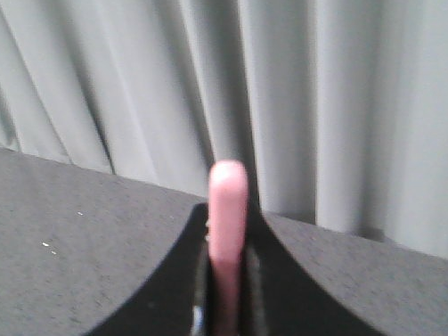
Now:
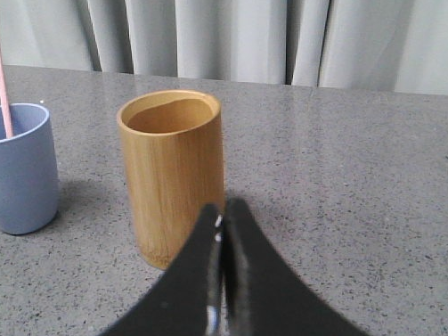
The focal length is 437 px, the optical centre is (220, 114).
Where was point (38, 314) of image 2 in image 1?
out of view
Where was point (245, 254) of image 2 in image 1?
on the gripper
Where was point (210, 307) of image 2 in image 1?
on the gripper
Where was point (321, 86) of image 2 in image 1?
out of view
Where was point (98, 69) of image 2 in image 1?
hidden
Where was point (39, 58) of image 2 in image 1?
[154, 174]
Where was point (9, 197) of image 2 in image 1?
out of view
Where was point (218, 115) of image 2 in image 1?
out of view
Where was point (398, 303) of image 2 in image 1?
out of view
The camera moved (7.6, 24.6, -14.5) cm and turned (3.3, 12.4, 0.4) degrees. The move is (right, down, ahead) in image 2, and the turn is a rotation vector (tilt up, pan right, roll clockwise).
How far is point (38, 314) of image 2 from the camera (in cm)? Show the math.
Match in image 1: out of view, so can't triangulate
Depth ≈ 32.8 cm
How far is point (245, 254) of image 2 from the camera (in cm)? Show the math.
Match in image 1: it moves with the camera, so can't triangulate
Depth ≈ 8.5 cm
